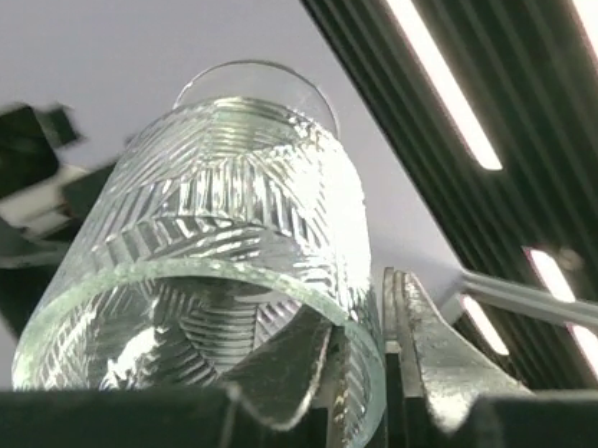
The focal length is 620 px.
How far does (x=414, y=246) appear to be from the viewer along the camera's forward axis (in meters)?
0.989

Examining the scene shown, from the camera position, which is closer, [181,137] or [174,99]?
[181,137]

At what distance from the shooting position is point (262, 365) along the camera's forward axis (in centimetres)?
8.8

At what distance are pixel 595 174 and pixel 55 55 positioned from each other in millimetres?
2146

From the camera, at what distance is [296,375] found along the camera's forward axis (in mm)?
82

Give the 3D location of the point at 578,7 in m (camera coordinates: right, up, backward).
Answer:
(0.891, 0.691, -1.846)

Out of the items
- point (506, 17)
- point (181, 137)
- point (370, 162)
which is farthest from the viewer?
point (506, 17)

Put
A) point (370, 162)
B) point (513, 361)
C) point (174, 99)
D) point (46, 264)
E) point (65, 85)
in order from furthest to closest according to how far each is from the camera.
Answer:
point (513, 361), point (370, 162), point (174, 99), point (65, 85), point (46, 264)

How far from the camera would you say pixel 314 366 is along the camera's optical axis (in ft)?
0.279

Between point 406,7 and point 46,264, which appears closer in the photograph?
point 46,264

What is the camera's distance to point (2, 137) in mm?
324

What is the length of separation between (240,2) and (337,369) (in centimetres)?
83.4

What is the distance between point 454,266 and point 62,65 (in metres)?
0.655

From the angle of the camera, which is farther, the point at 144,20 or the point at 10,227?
the point at 144,20

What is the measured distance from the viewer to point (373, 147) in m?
0.936

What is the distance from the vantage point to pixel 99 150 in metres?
0.804

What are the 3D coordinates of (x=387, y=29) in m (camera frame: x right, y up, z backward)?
(0.421, 0.919, -2.859)

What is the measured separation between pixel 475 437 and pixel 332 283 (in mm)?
79

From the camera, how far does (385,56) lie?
3.001 metres

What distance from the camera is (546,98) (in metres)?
2.295

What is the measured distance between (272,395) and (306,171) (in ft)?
0.222

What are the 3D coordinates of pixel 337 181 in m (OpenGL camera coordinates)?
(0.009, 0.010, -0.140)

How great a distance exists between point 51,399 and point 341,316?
0.074 metres
